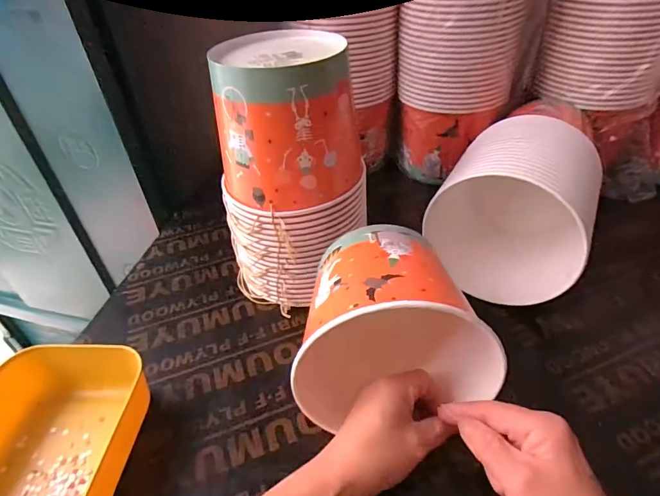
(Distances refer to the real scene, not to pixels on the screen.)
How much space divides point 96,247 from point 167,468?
1.870 feet

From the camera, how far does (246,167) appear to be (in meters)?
0.398

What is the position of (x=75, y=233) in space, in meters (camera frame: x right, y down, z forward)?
(-0.478, -0.027, 0.771)

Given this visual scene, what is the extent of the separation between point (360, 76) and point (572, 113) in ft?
0.983

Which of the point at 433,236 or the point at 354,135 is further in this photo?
the point at 433,236

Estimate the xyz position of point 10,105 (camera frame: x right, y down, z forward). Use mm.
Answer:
(-491, -219, 632)

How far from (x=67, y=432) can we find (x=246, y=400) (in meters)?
0.168

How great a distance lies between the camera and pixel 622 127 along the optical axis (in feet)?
1.937

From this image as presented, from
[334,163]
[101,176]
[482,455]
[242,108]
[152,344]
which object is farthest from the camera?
[101,176]

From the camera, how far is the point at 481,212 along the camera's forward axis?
560 millimetres

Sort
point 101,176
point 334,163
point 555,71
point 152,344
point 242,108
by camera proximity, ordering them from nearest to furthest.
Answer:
point 242,108 → point 334,163 → point 152,344 → point 555,71 → point 101,176

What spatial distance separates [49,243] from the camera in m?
0.822

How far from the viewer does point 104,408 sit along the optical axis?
41.6 cm

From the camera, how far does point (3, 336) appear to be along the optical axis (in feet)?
3.937

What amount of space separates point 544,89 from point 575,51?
6.3 cm

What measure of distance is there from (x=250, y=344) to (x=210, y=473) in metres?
0.138

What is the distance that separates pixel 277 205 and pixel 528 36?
42.1 centimetres

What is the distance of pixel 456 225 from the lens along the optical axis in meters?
0.576

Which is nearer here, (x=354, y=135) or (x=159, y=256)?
(x=354, y=135)

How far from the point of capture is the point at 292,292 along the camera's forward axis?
47.5 cm

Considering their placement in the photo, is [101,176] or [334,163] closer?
[334,163]

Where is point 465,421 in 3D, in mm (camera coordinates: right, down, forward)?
(104, 133, 316)

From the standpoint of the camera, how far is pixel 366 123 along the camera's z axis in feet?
2.178
